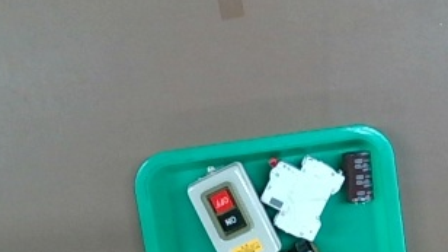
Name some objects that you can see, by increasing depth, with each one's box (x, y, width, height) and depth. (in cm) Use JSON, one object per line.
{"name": "white plastic circuit breaker", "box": [262, 156, 83, 84], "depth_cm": 56.1}
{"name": "black cylindrical capacitor", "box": [342, 151, 32, 53], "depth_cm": 56.4}

